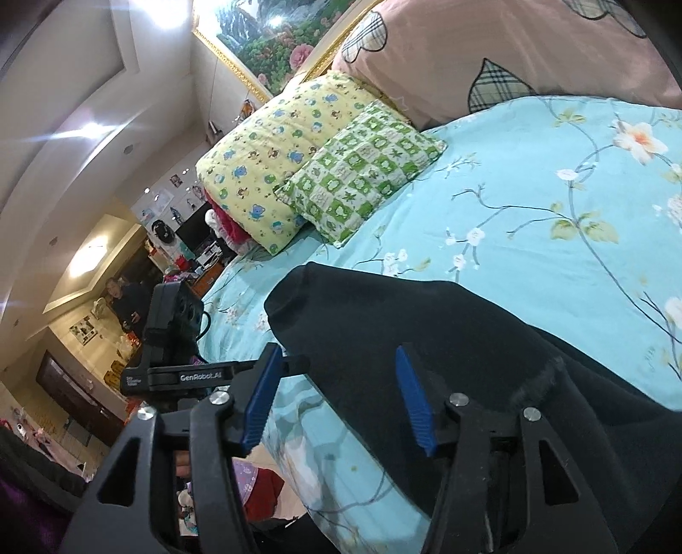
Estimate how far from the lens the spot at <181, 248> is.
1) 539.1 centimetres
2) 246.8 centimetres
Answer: 2)
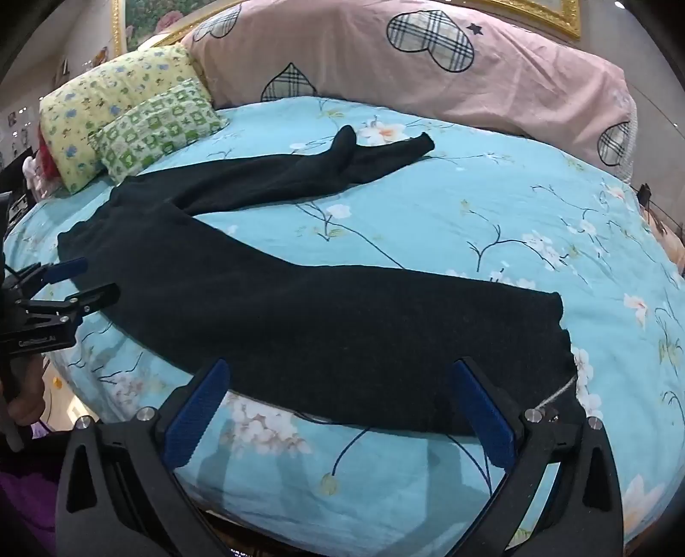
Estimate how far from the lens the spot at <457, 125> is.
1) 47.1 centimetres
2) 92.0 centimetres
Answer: 1)
